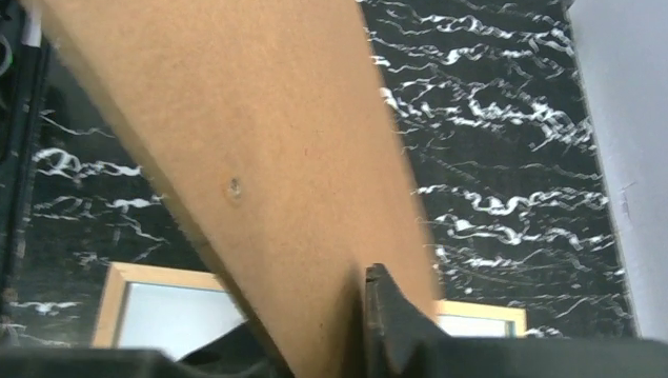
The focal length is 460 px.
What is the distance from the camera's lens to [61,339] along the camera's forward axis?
39.3 cm

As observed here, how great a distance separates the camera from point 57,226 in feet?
1.390

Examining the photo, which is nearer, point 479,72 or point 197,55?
point 197,55

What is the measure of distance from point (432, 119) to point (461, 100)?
0.059 m

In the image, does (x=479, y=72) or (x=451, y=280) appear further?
(x=479, y=72)

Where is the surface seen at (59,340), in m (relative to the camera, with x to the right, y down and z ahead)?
(-0.231, 0.128, 0.393)

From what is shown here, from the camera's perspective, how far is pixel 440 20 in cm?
65.2

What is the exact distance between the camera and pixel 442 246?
52.7 centimetres

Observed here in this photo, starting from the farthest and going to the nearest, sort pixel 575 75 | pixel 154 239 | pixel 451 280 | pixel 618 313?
pixel 575 75, pixel 618 313, pixel 451 280, pixel 154 239

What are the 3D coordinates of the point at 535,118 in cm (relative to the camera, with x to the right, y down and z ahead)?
(29.2, -10.2, 64.4)

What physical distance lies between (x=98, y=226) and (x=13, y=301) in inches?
3.47

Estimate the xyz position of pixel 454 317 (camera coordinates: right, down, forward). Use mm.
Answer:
(134, 142, 489)

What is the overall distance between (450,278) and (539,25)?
1.489 feet

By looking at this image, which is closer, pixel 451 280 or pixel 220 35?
pixel 220 35

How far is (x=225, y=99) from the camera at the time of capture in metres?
0.082

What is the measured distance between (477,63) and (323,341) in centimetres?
62.4

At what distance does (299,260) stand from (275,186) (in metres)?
0.016

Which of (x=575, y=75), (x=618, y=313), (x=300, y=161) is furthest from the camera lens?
(x=575, y=75)

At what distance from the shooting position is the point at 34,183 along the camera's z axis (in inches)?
16.98

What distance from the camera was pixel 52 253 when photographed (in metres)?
0.415

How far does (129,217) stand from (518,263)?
0.441m

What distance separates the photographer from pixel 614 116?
0.662 m

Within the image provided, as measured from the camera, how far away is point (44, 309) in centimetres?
39.8
